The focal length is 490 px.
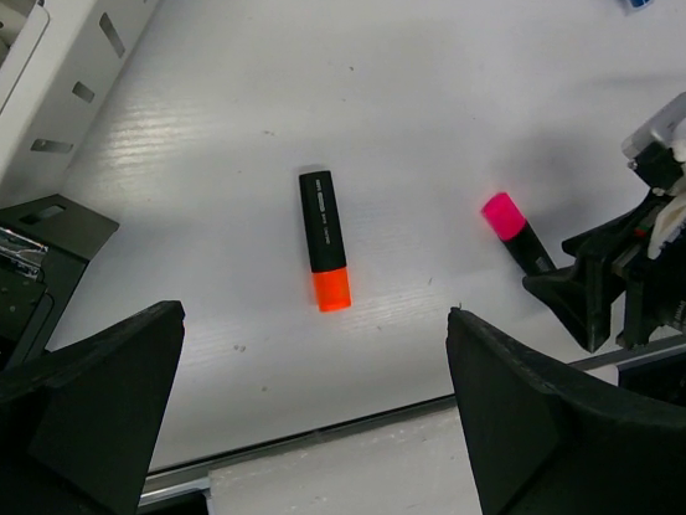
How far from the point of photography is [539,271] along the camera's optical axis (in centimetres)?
42.6

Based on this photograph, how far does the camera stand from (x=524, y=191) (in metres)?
0.422

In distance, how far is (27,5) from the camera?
20.3 centimetres

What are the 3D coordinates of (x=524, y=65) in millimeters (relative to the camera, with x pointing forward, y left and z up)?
(399, -147, 156)

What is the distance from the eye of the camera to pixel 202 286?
0.350 metres

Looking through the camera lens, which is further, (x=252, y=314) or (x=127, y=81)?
(x=252, y=314)

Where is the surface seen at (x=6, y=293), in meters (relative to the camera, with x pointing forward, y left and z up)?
(0.289, 0.205, -0.022)

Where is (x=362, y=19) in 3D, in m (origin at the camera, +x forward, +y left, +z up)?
(0.351, -0.014, 0.171)

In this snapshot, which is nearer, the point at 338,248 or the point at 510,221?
the point at 338,248

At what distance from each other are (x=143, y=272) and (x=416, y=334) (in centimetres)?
22.3

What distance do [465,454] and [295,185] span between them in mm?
293

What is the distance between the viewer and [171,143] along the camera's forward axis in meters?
0.325

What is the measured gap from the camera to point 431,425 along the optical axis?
0.430 meters

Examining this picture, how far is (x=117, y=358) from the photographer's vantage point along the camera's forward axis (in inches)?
4.09

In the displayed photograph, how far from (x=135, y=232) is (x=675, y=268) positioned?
33.9 centimetres

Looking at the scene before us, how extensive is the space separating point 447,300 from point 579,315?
105 mm

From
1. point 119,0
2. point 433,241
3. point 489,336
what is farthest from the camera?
point 433,241

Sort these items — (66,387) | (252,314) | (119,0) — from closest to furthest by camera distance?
(66,387) < (119,0) < (252,314)

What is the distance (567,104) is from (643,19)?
0.341ft

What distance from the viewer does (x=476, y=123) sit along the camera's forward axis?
0.395 meters

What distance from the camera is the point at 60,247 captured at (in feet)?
0.661

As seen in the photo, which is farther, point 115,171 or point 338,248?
point 338,248

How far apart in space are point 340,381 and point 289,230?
0.133 meters
